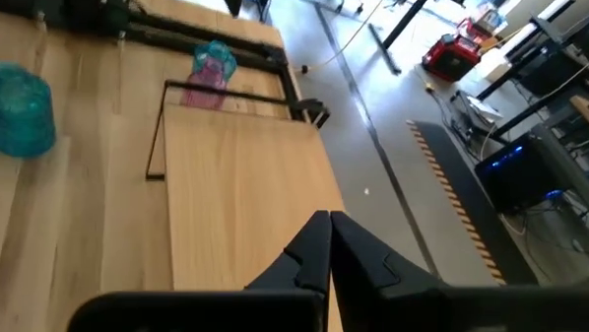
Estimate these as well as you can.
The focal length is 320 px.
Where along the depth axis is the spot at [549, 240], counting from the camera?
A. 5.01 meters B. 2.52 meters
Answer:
B
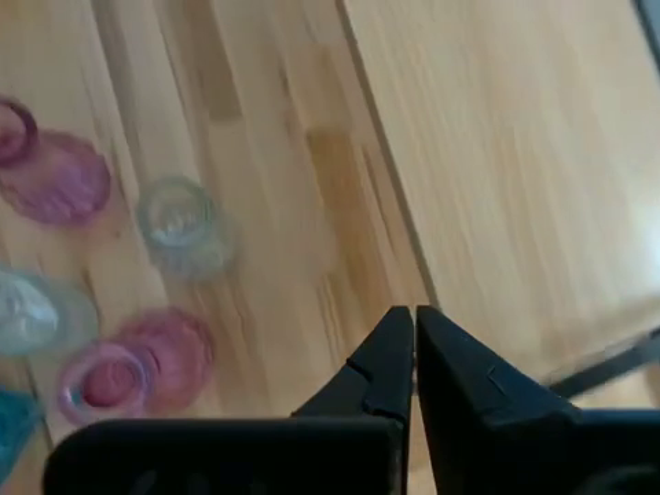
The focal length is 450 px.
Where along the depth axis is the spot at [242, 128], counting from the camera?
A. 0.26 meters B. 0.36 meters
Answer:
B
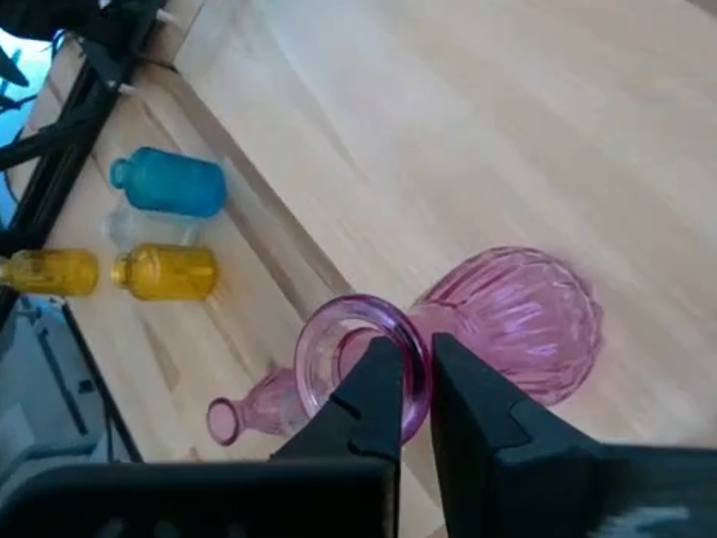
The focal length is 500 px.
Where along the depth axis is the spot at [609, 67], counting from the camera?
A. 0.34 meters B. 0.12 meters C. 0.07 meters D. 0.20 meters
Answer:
D
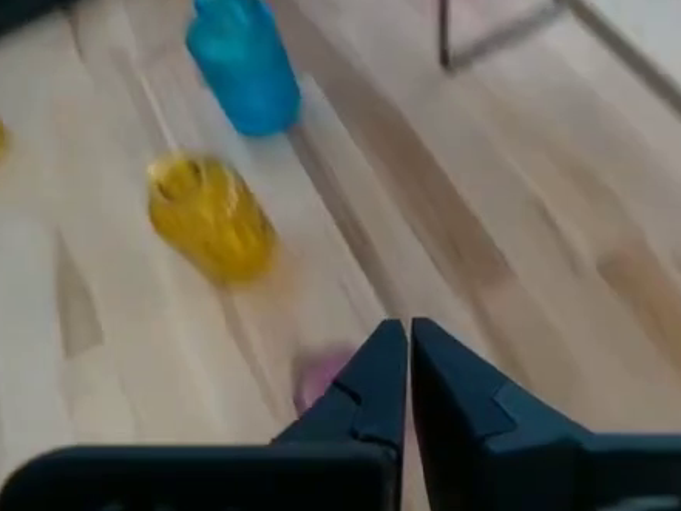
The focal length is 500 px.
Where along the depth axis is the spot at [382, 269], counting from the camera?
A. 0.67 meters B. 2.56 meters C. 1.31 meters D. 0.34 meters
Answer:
D
